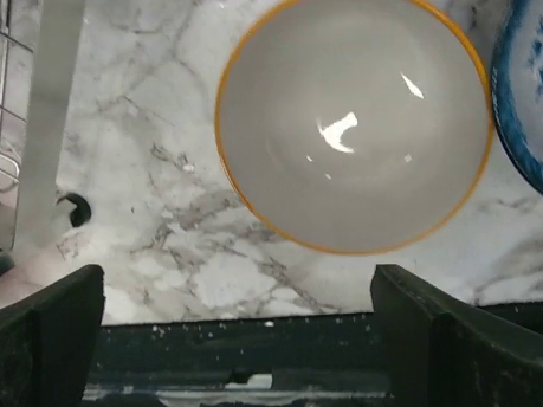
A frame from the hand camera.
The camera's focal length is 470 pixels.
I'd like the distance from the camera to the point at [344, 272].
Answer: 28.0 centimeters.
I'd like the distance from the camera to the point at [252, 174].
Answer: 21.9 centimeters.
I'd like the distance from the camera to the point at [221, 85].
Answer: 19.5 centimeters.
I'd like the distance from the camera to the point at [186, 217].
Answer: 29.3 centimeters.
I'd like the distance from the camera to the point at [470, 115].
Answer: 20.7 centimeters.
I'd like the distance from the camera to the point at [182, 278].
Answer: 31.6 centimeters.
